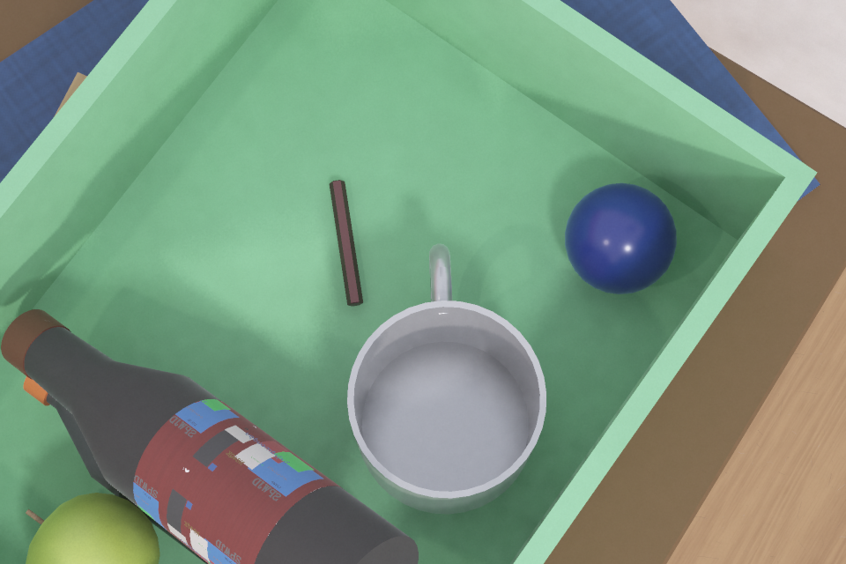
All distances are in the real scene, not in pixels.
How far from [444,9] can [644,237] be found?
6.28 inches

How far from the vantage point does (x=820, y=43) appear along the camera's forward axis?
107.1 centimetres

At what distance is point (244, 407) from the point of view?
82.7 cm

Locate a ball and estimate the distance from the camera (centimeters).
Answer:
[620, 238], 78.9 centimeters

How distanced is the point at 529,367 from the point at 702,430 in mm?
124

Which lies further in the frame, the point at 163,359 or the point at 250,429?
the point at 163,359

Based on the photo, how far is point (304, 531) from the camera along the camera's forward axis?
65.3 centimetres

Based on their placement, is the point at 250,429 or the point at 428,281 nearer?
the point at 250,429

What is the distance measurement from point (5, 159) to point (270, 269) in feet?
0.51

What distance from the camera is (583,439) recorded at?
0.82 m

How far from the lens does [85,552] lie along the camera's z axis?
2.406 ft

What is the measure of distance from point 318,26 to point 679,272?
0.776 feet

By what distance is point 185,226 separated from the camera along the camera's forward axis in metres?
0.85

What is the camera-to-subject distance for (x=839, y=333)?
1600 mm

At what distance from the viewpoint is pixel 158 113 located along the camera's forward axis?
32.39 inches

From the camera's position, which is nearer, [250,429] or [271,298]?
[250,429]

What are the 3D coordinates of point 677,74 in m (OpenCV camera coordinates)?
(0.138, -0.113, 0.869)

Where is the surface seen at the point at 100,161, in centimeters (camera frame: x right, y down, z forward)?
(-16.0, -6.0, 79.4)
